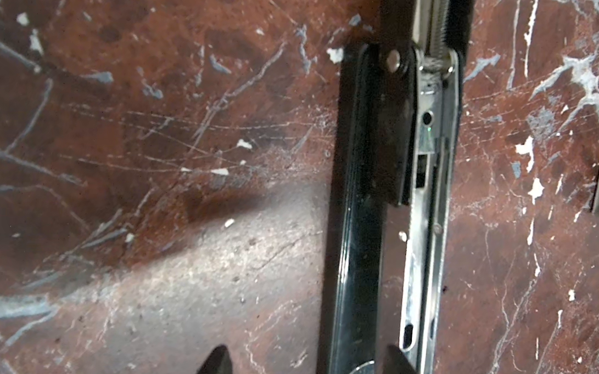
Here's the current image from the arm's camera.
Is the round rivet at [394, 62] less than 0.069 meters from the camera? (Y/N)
N.

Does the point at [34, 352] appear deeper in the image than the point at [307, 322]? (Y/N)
N.

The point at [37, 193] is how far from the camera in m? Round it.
0.10 meters.

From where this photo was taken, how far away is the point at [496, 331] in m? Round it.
0.20 meters.

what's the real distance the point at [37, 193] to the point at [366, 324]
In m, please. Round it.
0.12 meters.

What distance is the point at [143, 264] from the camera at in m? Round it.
0.12 meters.

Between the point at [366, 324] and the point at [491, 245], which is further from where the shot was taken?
The point at [491, 245].

